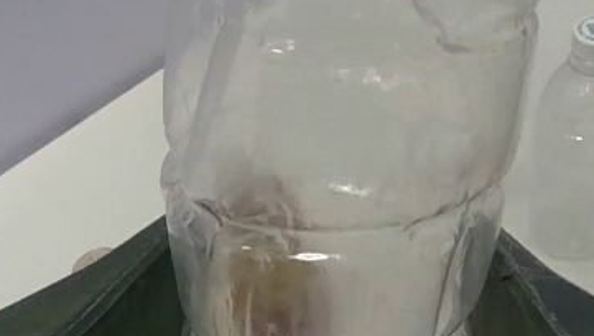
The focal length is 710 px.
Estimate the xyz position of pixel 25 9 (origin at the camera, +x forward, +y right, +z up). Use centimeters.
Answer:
(70.8, -26.1, 15.4)

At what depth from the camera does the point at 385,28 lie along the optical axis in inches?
3.29

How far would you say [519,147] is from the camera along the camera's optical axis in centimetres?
64.7

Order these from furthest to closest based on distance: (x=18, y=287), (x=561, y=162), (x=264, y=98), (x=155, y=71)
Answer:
(x=155, y=71), (x=18, y=287), (x=561, y=162), (x=264, y=98)

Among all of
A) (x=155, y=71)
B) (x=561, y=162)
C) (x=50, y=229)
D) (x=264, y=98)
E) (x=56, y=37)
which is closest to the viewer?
(x=264, y=98)

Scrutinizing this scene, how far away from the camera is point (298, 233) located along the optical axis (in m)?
0.085

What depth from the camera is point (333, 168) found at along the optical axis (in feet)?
0.276

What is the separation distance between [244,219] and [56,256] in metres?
0.616

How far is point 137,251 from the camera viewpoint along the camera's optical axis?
11.8cm

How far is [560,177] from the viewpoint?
1.617 ft

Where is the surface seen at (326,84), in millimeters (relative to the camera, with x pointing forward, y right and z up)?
(83, 4, 10)

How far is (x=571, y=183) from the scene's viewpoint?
0.492 m

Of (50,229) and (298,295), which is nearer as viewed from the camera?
(298,295)

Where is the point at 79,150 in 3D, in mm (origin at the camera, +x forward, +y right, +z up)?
(763, -224, 19)

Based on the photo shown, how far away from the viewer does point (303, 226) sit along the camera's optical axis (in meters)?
0.085

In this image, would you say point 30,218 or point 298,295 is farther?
point 30,218

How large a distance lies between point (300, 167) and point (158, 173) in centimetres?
64.5

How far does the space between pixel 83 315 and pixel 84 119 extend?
2.423ft

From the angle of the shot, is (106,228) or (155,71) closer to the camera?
(106,228)

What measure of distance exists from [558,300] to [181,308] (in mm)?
67

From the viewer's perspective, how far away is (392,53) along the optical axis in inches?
3.29

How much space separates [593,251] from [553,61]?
9.87 inches
